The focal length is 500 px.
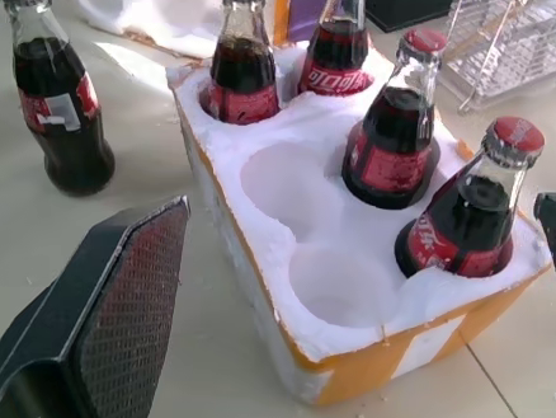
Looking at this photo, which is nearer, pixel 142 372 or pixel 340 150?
pixel 142 372

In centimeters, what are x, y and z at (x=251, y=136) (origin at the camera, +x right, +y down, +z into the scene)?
(-1.8, -5.2, 35.7)

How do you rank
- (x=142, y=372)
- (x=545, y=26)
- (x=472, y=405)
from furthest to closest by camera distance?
(x=545, y=26) > (x=472, y=405) > (x=142, y=372)

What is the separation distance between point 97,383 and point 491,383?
0.36 metres

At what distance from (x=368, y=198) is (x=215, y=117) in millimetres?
126

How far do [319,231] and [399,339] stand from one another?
92 mm

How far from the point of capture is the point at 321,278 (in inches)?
12.08

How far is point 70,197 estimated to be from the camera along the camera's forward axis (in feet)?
1.44

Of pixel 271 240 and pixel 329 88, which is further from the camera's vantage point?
pixel 329 88

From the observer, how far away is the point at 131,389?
0.07 metres

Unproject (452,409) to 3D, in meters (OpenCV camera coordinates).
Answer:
(0.121, 0.138, 0.347)

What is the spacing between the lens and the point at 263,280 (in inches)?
11.41

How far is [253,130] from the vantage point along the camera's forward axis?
14.19 inches

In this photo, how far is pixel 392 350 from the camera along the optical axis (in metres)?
0.28

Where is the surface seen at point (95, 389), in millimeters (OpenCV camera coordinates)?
(-22, 22, 63)

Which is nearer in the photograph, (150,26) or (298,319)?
(298,319)

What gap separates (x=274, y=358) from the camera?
0.34 m

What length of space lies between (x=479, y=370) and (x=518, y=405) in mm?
34

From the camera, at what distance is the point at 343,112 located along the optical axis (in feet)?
1.25

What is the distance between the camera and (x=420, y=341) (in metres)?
0.30

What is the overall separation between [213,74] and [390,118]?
129 millimetres

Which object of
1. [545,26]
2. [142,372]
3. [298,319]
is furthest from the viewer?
[545,26]

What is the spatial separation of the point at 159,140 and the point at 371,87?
21.7 cm
